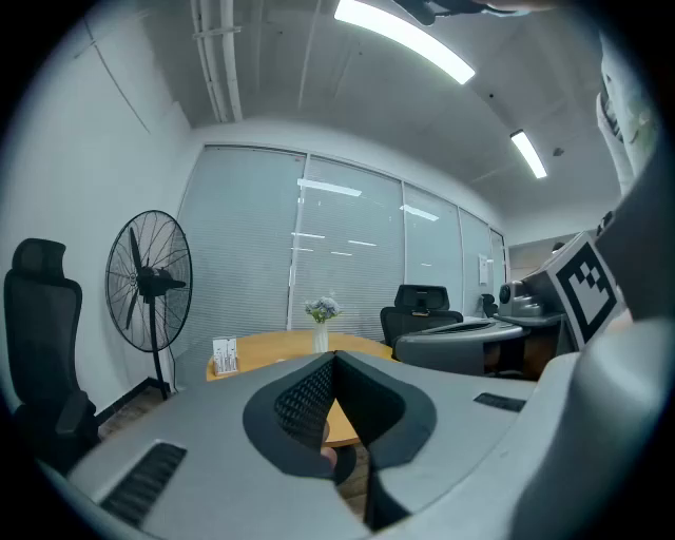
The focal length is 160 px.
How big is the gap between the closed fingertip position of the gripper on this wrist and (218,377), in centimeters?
65.3

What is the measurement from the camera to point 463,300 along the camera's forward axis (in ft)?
6.282

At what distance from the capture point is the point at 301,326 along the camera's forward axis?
4.086ft

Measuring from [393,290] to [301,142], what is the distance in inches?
71.84

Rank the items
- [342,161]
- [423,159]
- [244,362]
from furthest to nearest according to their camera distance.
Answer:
[423,159], [342,161], [244,362]

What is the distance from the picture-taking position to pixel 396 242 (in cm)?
160.4

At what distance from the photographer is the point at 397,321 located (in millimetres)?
974

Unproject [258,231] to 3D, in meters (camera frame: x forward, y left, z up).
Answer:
(1.220, 0.657, 0.320)

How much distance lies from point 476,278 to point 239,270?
123.06 inches

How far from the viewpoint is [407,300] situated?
0.954m

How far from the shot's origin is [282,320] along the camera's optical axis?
121.3cm

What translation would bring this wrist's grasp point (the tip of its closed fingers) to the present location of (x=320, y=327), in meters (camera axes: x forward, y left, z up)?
(0.541, 0.085, -0.191)

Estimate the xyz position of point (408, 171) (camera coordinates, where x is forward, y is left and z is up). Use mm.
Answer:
(1809, -930, 1308)

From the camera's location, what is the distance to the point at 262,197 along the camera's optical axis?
124.6cm

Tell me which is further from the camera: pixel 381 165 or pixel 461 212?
pixel 461 212

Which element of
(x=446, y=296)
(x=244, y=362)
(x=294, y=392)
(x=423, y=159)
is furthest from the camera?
(x=423, y=159)

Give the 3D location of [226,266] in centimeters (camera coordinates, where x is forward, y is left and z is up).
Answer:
(112.4, 89.9, 3.0)

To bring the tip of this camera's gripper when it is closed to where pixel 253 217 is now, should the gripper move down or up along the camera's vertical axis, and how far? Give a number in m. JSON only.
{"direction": "up", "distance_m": 0.495}

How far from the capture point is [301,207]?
1.337 metres

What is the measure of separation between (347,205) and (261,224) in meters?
0.813

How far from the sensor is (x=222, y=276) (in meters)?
1.109

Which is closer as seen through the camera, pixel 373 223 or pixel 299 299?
pixel 299 299

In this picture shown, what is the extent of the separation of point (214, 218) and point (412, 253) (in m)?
1.966

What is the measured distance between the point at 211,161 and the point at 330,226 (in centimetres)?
135.4

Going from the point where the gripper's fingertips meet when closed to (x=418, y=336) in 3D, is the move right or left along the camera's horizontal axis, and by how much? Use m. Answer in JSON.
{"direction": "right", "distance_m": 0.049}

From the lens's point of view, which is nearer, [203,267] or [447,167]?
[203,267]

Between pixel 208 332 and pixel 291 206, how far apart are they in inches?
50.55
